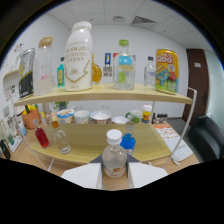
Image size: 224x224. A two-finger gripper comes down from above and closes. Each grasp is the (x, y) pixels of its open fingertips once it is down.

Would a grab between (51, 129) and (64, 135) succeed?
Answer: Yes

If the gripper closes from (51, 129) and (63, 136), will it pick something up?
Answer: Yes

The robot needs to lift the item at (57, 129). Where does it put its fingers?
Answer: [[51, 135], [65, 130]]

